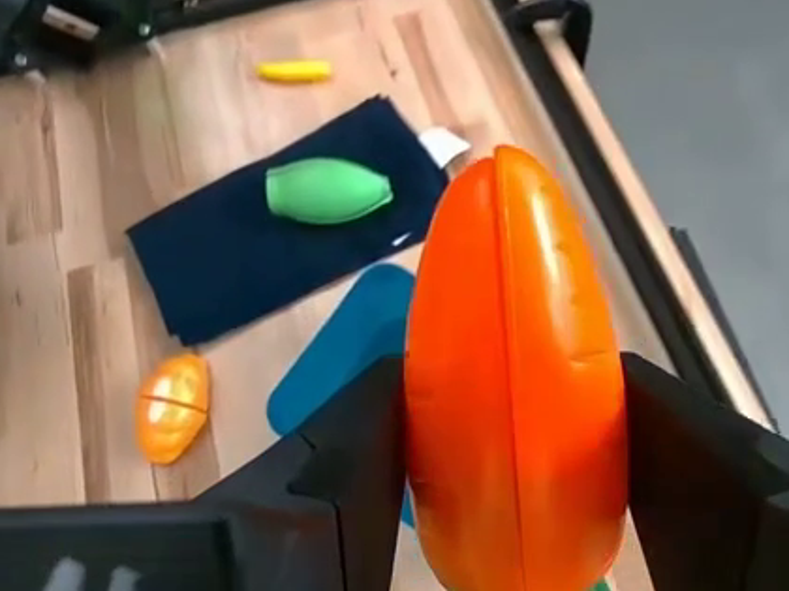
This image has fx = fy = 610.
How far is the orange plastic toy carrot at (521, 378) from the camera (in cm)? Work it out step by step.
Actual size ≈ 3.1 cm
Opposite edges: (406, 384), (620, 374)
Size in the image = √((620 − 406)² + (384 − 374)²) = 214 px
Depth = focal length × actual size ÷ size in the image = 610 × 3.1 ÷ 214 = 8.8 cm
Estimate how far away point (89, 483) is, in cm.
40.4
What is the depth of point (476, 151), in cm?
50.7
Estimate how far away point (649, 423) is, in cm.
8.7
